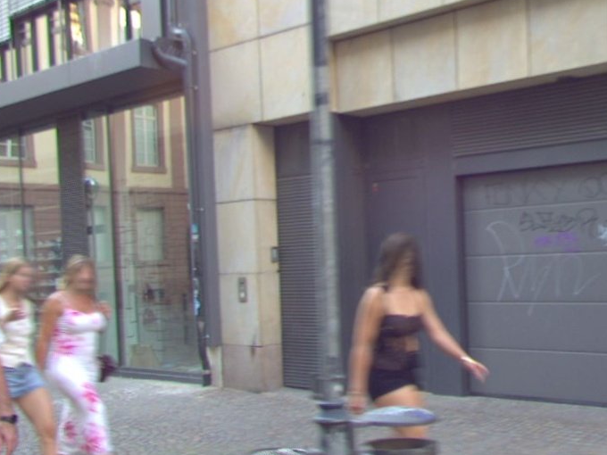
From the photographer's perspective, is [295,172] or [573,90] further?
[295,172]

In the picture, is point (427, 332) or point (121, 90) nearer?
point (427, 332)

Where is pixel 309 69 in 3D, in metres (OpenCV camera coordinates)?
(0.04, -0.61, 3.63)

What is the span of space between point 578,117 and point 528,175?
83cm

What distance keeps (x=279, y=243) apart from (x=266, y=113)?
4.90 ft

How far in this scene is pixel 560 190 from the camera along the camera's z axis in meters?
8.37

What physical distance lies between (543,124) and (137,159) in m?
7.06

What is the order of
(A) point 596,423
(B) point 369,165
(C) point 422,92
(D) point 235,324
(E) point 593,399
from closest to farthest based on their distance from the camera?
(A) point 596,423 < (E) point 593,399 < (C) point 422,92 < (B) point 369,165 < (D) point 235,324

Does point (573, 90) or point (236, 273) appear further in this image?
point (236, 273)

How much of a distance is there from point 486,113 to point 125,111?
6.35 meters

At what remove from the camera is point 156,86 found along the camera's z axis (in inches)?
484

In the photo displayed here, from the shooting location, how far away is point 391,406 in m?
5.09

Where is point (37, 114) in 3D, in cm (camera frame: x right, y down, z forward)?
(-383, -160, 1442)

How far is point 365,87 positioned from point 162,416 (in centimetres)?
404

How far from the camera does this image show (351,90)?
9.88 meters

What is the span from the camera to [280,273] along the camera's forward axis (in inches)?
429

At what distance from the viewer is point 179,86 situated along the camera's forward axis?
11919 millimetres

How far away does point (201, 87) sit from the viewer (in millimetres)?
11378

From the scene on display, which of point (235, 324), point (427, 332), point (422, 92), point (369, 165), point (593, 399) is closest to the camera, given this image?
point (427, 332)

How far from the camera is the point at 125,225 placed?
1365 centimetres

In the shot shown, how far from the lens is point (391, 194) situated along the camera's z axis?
10.0 meters

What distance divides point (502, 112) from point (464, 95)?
431mm

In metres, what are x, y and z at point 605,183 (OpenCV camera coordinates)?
(2.80, -0.42, 7.99)
